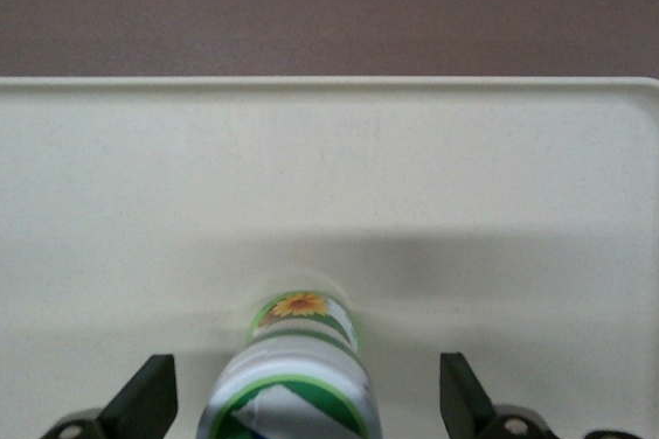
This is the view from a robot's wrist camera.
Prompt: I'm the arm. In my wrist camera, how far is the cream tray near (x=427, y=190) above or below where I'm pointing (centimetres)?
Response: up by 5.1 centimeters

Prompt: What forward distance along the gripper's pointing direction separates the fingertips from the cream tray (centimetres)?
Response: 6.4 centimeters

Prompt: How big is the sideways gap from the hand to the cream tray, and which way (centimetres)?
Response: right by 5.1 centimeters

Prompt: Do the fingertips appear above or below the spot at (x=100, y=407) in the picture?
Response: above

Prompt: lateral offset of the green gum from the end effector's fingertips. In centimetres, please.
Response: left by 0.3 centimeters

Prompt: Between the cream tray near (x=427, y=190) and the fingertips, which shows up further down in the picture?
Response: the fingertips

